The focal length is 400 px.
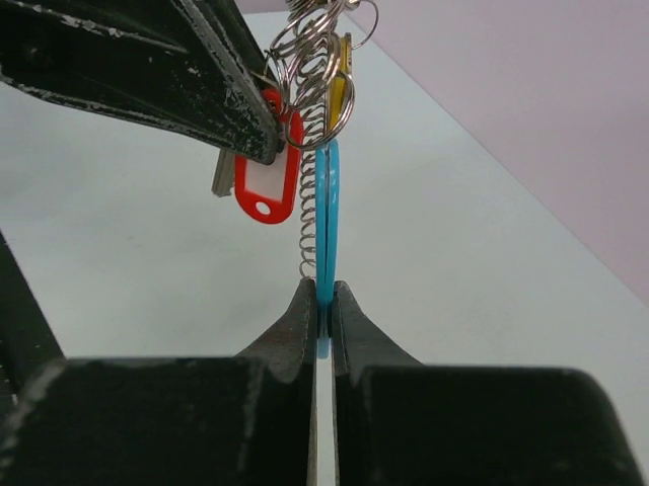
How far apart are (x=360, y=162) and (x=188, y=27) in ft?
1.630

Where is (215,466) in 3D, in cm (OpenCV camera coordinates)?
(-0.9, 1.7, 3.0)

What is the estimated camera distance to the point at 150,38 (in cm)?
10.8

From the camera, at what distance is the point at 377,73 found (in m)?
0.747

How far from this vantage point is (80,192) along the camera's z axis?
41.5 cm

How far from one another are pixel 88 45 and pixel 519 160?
0.714 metres

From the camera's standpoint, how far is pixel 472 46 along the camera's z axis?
671 millimetres

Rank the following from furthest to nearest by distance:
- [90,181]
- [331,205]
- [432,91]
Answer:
[432,91] → [90,181] → [331,205]

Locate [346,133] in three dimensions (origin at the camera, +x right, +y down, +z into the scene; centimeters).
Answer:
(2.7, -17.4, 61.6)

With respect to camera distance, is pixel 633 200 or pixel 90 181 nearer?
pixel 90 181

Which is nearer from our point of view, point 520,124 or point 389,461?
point 389,461

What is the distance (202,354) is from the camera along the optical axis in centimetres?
36.8

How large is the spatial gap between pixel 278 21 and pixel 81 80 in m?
0.712

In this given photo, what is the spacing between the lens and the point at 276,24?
72.1 cm

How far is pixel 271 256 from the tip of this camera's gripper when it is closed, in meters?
0.307

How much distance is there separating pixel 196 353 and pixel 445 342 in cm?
27.9

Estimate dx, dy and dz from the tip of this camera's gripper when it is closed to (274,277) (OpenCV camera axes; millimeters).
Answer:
(-59, 19, 287)

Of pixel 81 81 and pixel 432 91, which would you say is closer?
pixel 81 81

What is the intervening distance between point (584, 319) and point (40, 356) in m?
0.654

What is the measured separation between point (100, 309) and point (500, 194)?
23.63 inches

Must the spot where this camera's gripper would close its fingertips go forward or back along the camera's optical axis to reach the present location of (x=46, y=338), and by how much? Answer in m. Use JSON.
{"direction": "forward", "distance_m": 0.184}

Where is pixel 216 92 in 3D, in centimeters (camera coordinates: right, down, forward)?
(-3.2, -4.4, 11.4)

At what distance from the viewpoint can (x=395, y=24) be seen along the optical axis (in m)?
0.758

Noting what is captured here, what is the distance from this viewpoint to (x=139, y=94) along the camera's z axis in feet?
0.389

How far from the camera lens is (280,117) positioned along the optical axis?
121mm

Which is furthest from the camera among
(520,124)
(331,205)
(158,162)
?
(520,124)

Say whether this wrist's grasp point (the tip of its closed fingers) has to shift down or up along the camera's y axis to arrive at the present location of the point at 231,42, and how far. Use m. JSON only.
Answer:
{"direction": "up", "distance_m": 0.076}
